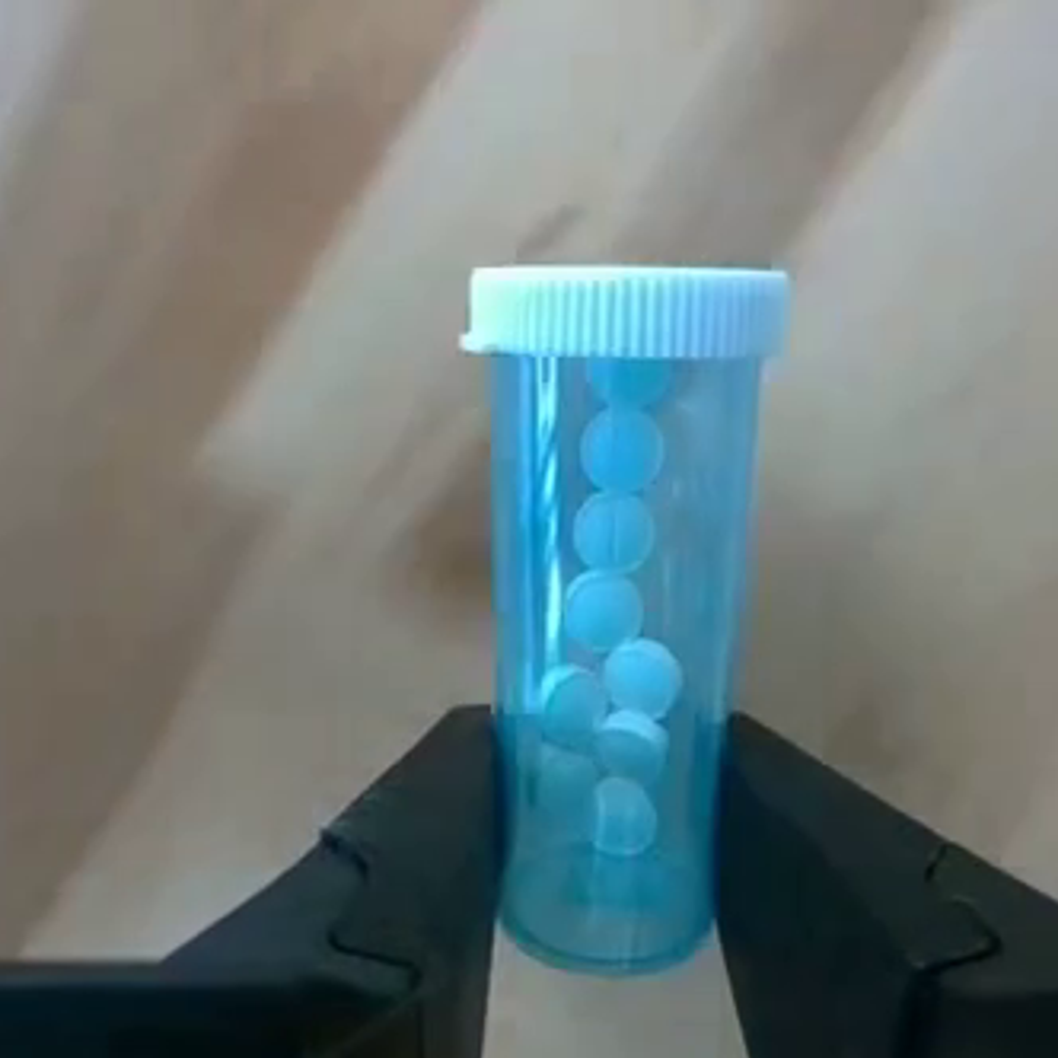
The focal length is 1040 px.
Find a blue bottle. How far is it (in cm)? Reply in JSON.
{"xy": [610, 607], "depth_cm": 8.6}
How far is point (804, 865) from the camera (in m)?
0.076
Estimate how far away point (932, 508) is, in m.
0.117
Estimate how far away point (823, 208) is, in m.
0.114
